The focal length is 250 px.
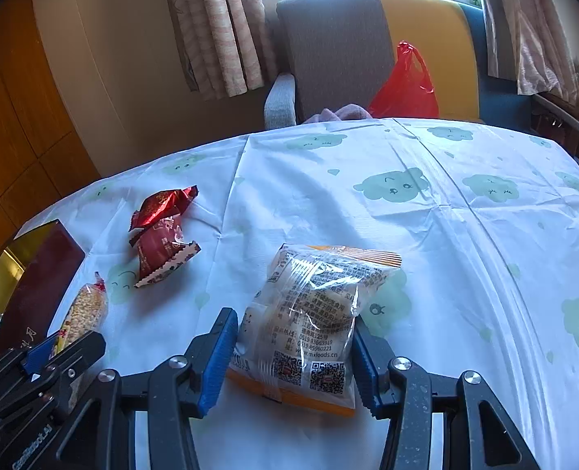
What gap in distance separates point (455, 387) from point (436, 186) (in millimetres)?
173

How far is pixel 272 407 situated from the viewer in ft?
0.318

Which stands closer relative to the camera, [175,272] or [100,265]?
[175,272]

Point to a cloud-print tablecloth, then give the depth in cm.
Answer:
(454, 217), 15.9 cm

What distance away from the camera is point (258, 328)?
0.099 metres

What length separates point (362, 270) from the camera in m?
0.110

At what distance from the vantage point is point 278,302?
0.102 meters

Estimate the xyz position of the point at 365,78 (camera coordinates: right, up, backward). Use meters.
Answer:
(0.275, 0.575, -0.756)

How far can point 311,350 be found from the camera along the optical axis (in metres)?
0.090

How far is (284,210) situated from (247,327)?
114 mm

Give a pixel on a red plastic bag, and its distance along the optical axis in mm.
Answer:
(409, 87), 442 mm

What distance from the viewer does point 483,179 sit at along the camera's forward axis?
0.605ft

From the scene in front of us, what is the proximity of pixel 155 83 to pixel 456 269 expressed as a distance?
4.794 feet

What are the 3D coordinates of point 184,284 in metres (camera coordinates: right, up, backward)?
(-0.074, -0.034, -0.163)

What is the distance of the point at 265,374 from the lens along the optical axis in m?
0.092

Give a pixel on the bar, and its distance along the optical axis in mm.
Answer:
(87,315), 118 mm

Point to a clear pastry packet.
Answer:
[315,303]

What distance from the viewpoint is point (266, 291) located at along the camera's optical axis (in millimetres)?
109

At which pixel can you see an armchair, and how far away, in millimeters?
[332, 46], 698 millimeters

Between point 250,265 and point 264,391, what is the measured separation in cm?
8.6

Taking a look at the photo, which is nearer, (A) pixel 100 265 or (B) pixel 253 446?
(B) pixel 253 446

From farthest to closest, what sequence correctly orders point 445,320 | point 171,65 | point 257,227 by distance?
point 171,65, point 257,227, point 445,320
